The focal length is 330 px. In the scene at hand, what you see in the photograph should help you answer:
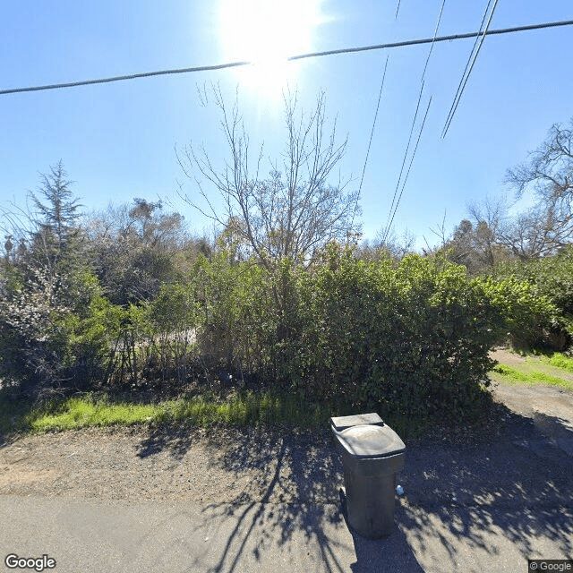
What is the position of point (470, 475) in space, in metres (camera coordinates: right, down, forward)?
(1.86, 1.92, 3.32)

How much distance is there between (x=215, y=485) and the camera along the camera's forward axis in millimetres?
3322

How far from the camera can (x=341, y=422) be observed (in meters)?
2.94

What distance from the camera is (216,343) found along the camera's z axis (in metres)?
5.81

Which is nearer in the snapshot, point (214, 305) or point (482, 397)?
point (482, 397)

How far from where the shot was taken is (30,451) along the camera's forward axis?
13.8 ft

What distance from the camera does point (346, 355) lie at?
14.9ft

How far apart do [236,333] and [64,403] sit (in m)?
3.06

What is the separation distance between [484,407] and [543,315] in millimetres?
4272

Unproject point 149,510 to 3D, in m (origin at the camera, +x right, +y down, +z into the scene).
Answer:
(-1.23, 2.03, 2.96)

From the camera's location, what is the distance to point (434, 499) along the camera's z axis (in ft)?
9.91

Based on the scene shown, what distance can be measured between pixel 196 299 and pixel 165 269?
15.7 meters

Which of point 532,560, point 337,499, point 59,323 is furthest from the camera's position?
point 59,323

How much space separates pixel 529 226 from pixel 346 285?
29.8 meters

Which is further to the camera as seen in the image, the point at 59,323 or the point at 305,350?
the point at 59,323

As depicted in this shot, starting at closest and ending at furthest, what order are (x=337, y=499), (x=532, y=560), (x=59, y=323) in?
1. (x=532, y=560)
2. (x=337, y=499)
3. (x=59, y=323)

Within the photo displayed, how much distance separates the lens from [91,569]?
7.79 feet

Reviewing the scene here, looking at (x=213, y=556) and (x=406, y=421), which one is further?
(x=406, y=421)

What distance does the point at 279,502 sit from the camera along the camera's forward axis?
3064 mm

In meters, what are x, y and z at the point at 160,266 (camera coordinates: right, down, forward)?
(-7.86, -1.26, 20.47)

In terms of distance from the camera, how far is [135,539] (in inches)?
104

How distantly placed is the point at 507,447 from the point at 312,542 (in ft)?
8.64

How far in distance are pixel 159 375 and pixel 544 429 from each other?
610cm
